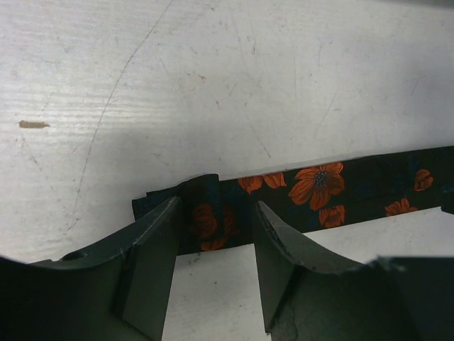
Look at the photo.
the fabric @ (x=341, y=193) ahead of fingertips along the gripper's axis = 4 cm.
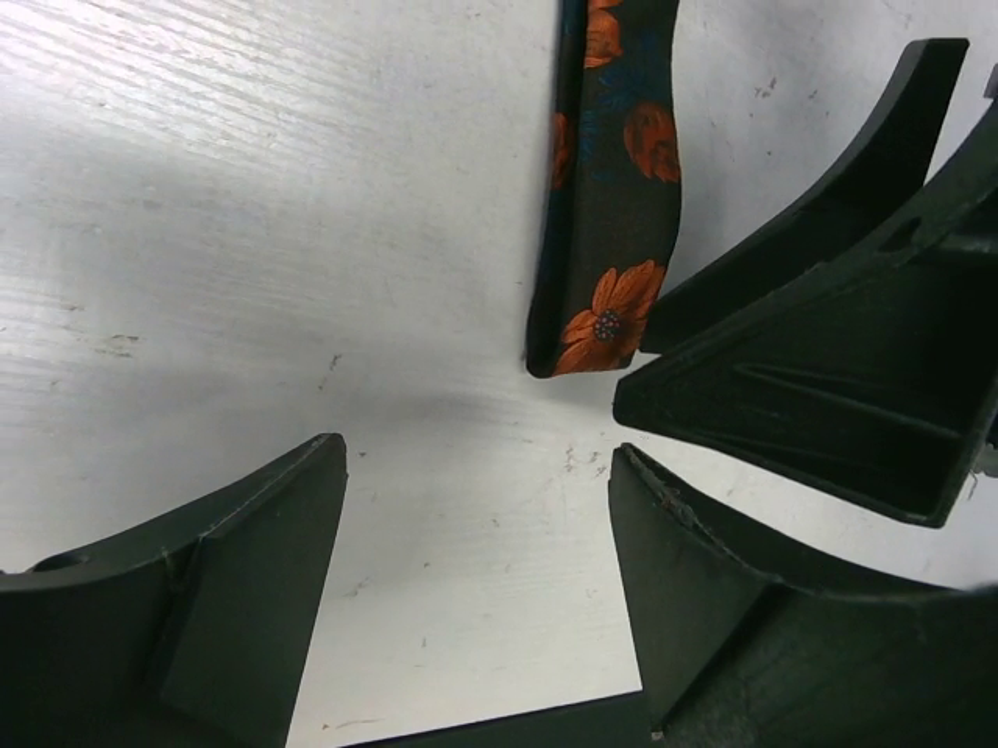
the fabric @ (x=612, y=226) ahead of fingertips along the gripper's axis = 6 cm.
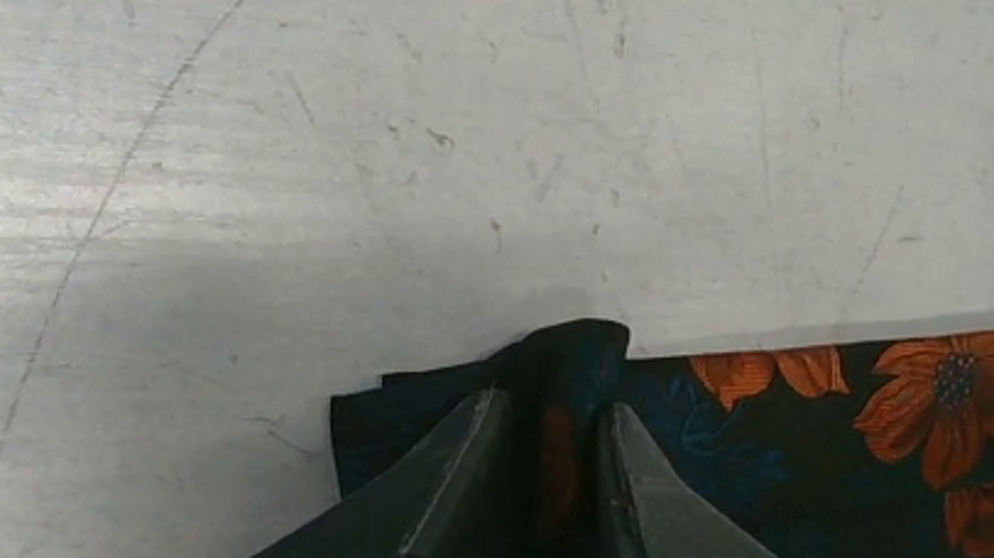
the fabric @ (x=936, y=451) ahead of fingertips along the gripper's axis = 2 cm.
